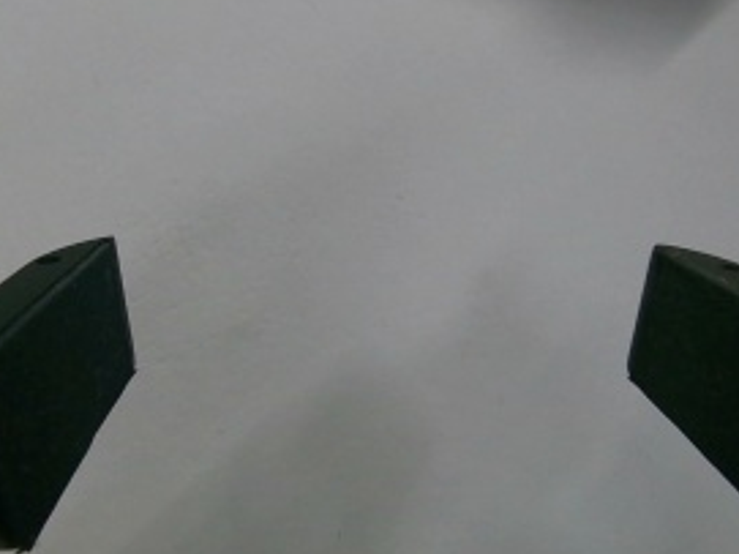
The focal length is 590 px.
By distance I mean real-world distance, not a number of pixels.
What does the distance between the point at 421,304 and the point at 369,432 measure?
3.7 centimetres

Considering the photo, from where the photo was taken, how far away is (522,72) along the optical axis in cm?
19.9

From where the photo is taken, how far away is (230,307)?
15.7 cm

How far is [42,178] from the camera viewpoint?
0.179 m

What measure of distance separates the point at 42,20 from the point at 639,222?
0.219 m

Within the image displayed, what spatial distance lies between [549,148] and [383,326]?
0.078 m

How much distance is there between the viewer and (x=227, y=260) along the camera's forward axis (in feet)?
0.538

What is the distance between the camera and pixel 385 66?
0.660ft

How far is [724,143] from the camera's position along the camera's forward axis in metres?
0.180

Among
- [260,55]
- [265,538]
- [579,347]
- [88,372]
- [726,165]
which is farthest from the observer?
[260,55]

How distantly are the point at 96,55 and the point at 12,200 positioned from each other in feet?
0.213

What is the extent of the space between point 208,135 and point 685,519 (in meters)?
0.165

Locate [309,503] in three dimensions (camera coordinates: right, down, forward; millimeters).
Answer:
(-14, 51, 132)

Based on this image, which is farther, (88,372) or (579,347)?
(579,347)

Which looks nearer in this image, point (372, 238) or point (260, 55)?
point (372, 238)

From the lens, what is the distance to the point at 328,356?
15.0cm

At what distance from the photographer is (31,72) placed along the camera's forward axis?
0.202 meters

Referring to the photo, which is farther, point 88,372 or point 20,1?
point 20,1

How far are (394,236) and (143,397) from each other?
7.9 centimetres

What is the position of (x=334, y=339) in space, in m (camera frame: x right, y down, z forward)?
(-0.009, 0.016, 0.152)

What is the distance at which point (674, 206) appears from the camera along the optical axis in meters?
0.170

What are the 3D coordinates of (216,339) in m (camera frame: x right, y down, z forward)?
(-0.040, 0.016, 0.152)

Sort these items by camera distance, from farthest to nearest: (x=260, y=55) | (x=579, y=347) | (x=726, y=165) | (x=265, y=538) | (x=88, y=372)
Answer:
(x=260, y=55) → (x=726, y=165) → (x=579, y=347) → (x=265, y=538) → (x=88, y=372)
